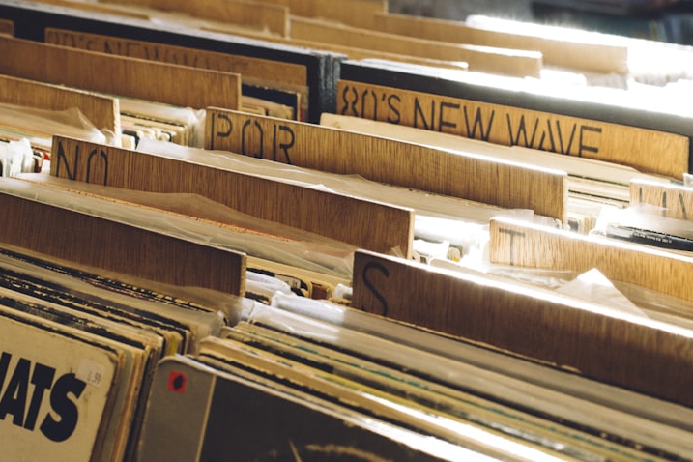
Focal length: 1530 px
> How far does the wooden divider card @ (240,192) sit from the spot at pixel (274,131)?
A straight line from the spot at pixel (274,131) to the wooden divider card @ (240,192) would be 11 cm long.
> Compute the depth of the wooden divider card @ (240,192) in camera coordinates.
From where the picture was taken, the wooden divider card @ (240,192) is about 126 cm away.
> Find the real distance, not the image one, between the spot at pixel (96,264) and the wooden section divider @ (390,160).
The straight-line distance between the spot at pixel (96,264) and the wooden section divider @ (390,160) is 27 cm.
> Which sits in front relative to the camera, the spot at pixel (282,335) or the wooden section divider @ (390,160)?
Looking at the spot at pixel (282,335) and the wooden section divider @ (390,160), the camera sits closer to the spot at pixel (282,335).
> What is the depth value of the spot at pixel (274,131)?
The scene depth at the spot at pixel (274,131) is 136 cm.
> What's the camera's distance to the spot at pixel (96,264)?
Along the camera's viewing axis, the spot at pixel (96,264) is 120 cm out.
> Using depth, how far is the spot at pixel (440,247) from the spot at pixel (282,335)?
Straight-line distance, the spot at pixel (440,247) to the spot at pixel (282,335): 17 cm.
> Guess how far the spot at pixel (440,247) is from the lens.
From where the picture was taken, the spot at pixel (440,247) is about 121 cm away.
